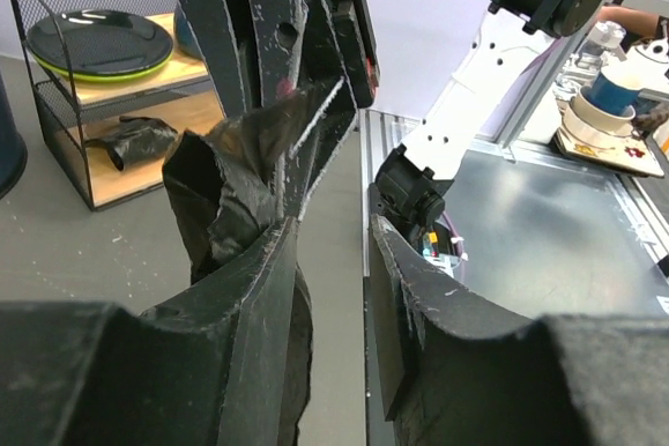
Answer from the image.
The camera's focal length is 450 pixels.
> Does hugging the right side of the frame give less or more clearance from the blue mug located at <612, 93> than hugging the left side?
less
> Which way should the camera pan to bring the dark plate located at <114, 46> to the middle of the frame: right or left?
left
